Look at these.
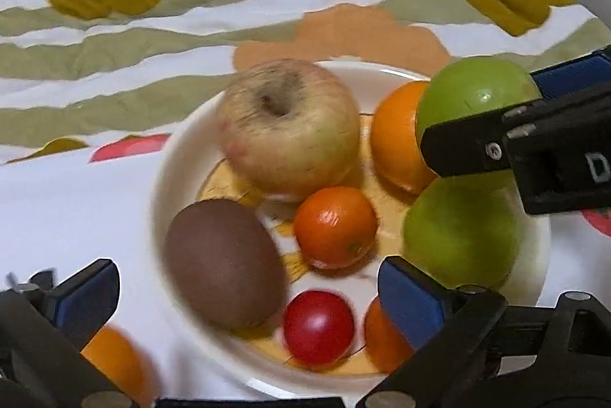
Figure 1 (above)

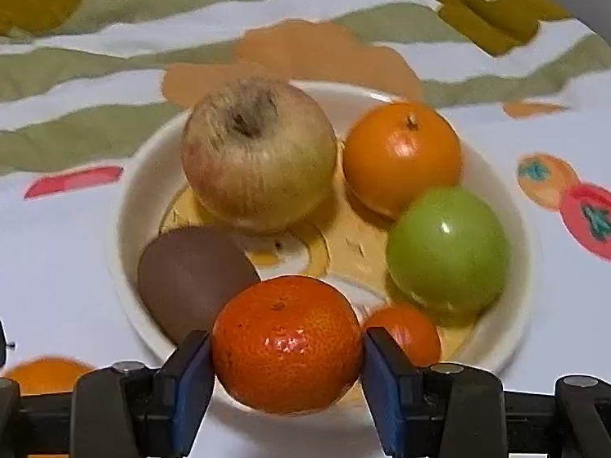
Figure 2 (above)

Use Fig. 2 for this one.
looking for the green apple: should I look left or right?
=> right
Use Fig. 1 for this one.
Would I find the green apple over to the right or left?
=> right
